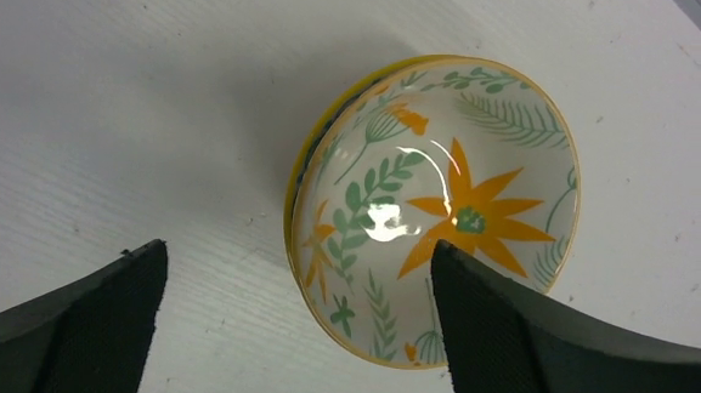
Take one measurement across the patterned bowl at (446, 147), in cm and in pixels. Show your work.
Actual span ≈ 12.3 cm
Opposite edges: (302, 293), (559, 112)
Span in the image = sqrt((559 - 302)^2 + (293 - 112)^2) = 314 px
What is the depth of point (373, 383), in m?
0.27
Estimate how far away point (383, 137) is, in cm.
21.5
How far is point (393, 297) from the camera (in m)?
0.21
